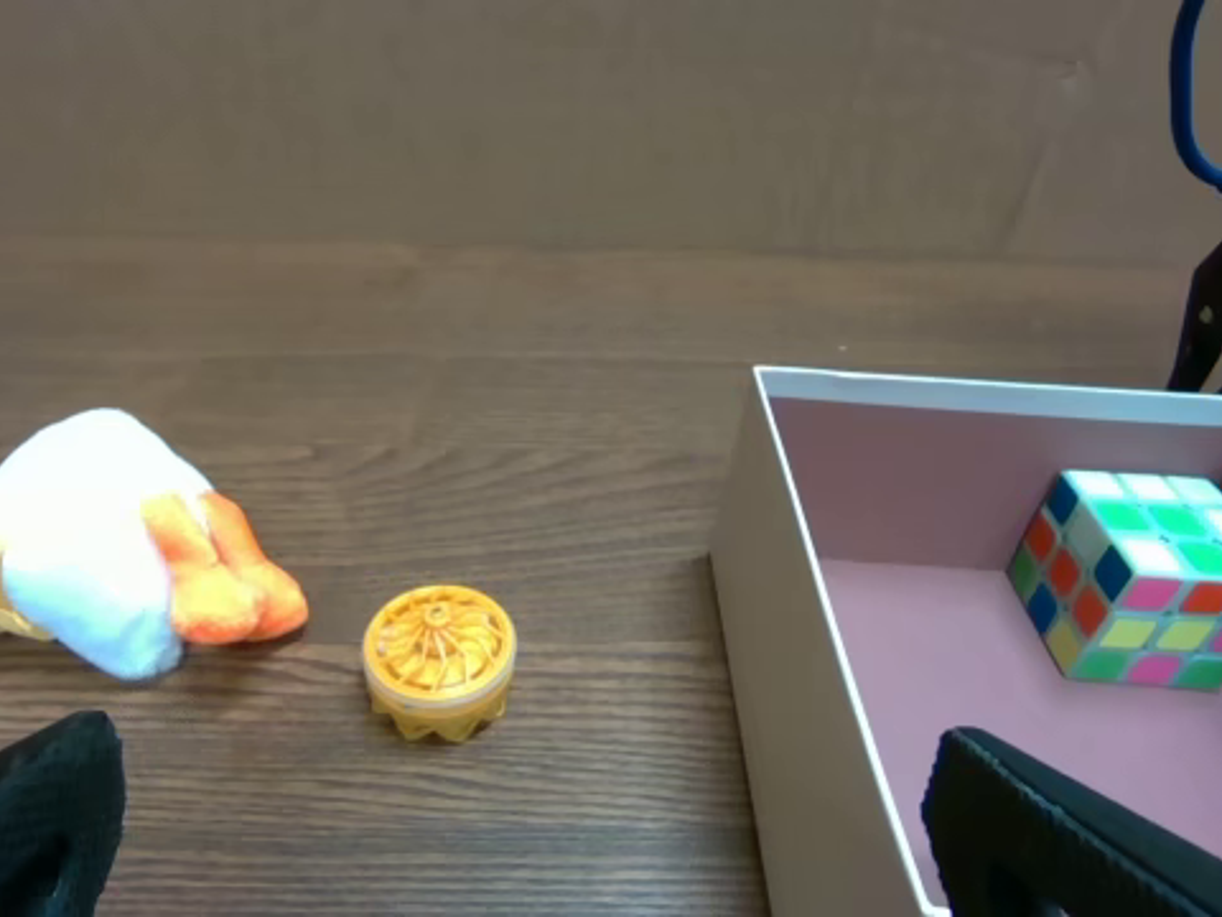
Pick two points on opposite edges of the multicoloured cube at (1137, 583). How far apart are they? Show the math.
Physical size ≈ 8.8 cm
Edges: (1060, 669), (1221, 491)
Apparent size = √((1221 - 1060)² + (669 - 491)²) = 240 px
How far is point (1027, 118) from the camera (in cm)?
55.6
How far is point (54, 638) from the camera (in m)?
0.274
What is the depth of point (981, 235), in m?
0.606
